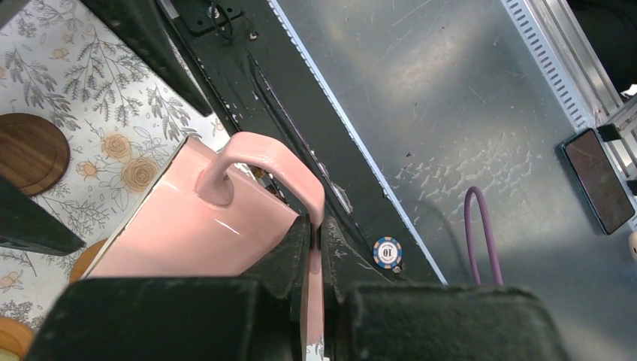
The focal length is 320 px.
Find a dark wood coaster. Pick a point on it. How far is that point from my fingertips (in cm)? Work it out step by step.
Where the fingertips would meet: pixel (315, 224), depth ≈ 14.9 cm
Dark wood coaster: pixel (34, 144), depth ≈ 33.9 cm
Forward = object depth - fingertip depth = 33.9 - 14.9 = 19.0 cm
Right of the fingertips ≈ -30.1 cm
Down from the fingertips ≈ -6.0 cm
Total distance = √(forward² + right² + down²) = √(19.0² + (-30.1)² + (-6.0)²) = 36.1 cm
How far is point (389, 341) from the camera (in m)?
0.030
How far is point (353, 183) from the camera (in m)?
0.421
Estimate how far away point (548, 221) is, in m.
0.493
